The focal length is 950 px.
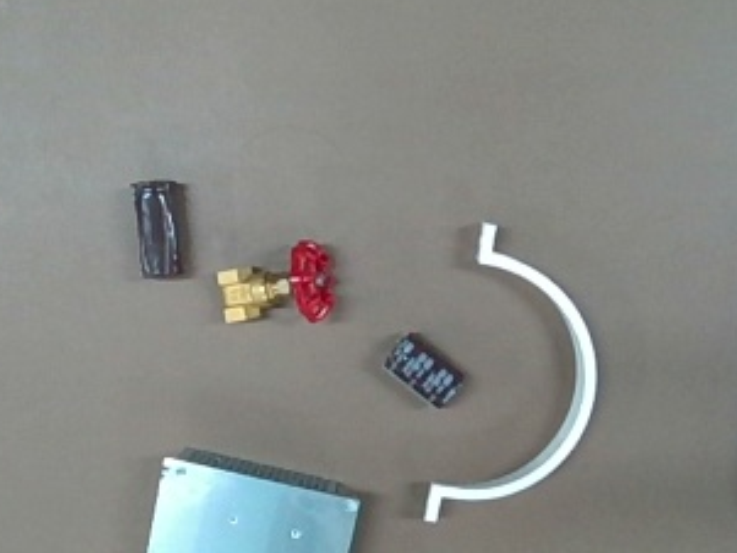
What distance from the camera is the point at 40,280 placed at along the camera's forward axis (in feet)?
2.081

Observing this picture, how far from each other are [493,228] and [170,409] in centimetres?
24.7

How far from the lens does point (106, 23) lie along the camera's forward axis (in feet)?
2.057

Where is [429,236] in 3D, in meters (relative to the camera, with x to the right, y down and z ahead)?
(0.039, -0.025, 0.631)

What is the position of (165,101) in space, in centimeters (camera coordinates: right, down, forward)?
(-13.3, -11.3, 62.9)

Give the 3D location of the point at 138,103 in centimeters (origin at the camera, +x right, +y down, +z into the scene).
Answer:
(-15.1, -11.2, 62.9)

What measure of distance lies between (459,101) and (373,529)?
291mm

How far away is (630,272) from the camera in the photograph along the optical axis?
63.1 cm

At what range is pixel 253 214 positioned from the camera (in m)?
0.631

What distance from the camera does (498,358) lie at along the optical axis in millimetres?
634

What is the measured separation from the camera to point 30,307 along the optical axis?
0.635 metres

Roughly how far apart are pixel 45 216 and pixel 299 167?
17.4 cm

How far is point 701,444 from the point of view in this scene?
0.635 m

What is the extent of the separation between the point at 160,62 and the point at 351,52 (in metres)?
0.124

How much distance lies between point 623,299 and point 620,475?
0.119 meters

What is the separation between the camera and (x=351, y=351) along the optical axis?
0.635m

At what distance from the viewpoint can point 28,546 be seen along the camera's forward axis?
0.642 meters
